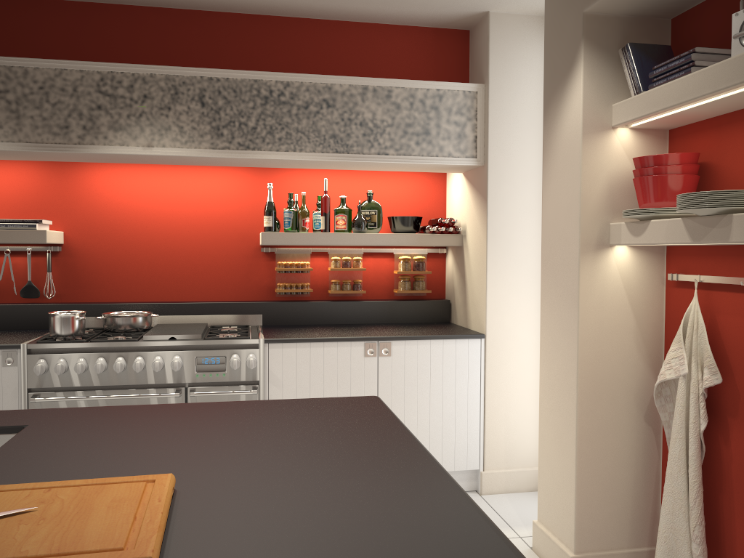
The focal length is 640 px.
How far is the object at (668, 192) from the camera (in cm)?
273.1
